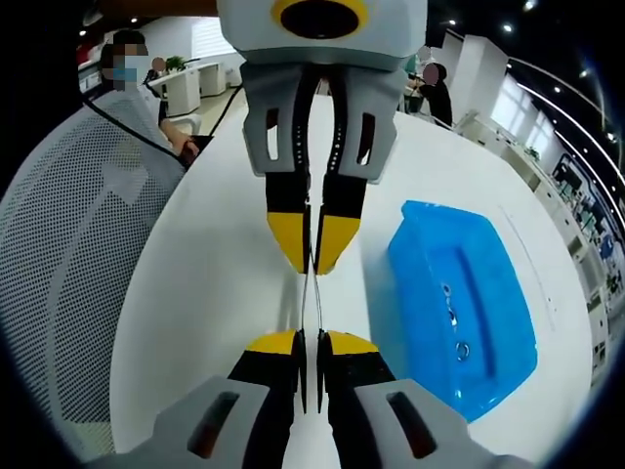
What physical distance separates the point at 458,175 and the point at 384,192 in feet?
0.78

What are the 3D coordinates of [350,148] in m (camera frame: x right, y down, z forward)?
(0.017, -0.045, 0.095)

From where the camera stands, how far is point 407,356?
0.412ft

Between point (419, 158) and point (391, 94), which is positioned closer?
point (391, 94)

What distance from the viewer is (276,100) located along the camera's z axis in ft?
0.28

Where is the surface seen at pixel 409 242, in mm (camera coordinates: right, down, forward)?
(71, 3, 144)

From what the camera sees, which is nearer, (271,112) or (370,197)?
(271,112)

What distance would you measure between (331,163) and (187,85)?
3480 millimetres

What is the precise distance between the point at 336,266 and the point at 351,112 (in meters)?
0.12

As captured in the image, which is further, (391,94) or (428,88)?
(428,88)

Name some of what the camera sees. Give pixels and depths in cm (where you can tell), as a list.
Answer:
- tweezers [311,294]: 15.1 cm
- washers [454,317]
- container [488,304]

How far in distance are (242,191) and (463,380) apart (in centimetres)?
28.4

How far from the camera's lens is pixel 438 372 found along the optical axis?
0.282 feet

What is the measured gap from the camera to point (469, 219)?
166 millimetres

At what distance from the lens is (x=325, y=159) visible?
0.27 metres

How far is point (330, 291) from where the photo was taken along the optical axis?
0.507 feet

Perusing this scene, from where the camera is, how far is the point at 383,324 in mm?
142

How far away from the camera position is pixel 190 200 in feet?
0.63
